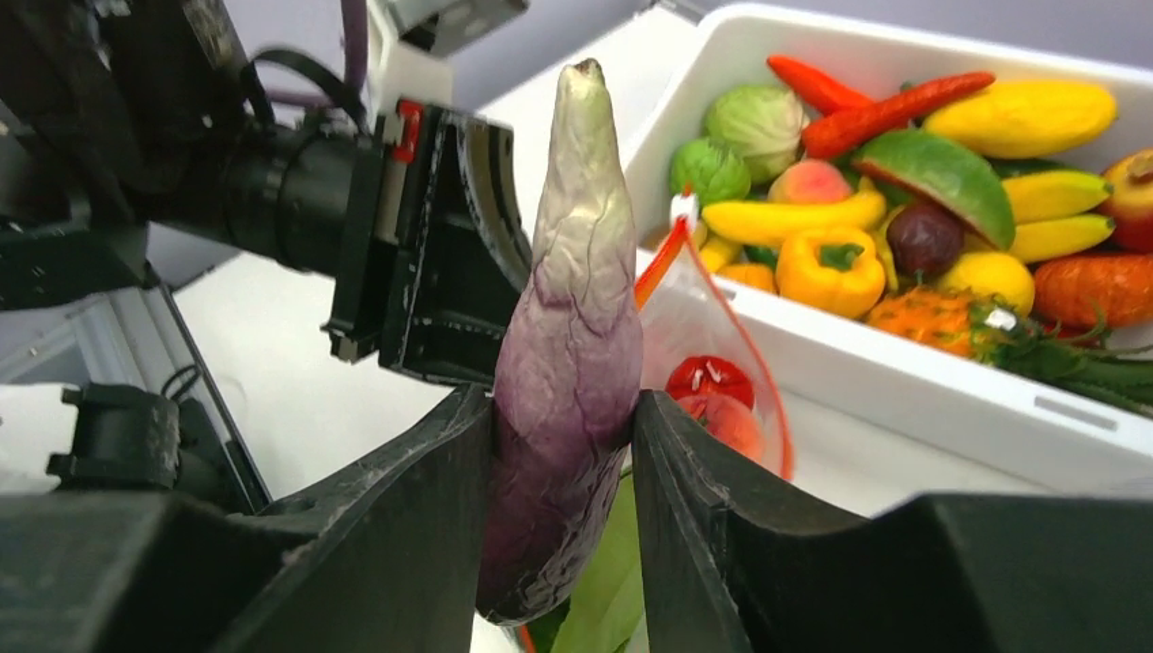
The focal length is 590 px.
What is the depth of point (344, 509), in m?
0.069
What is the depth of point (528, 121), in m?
0.705
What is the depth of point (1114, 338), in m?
0.436
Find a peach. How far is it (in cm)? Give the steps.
Position in the image: (811, 182)
Endpoints: (774, 181), (846, 181)
Size in the image = 846 - 774 = 72 px
Physical size ≈ 6.0 cm
Distance = focal length * physical size / size in the image = 590 * 6.0 / 72 = 49.2 cm
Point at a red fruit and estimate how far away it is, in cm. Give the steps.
Position in the image: (1126, 207)
Endpoints: (1125, 158), (1125, 248)
Size in the image = 248 - 158 = 90 px
Physical size ≈ 6.4 cm
Distance = focal length * physical size / size in the image = 590 * 6.4 / 90 = 42.0 cm
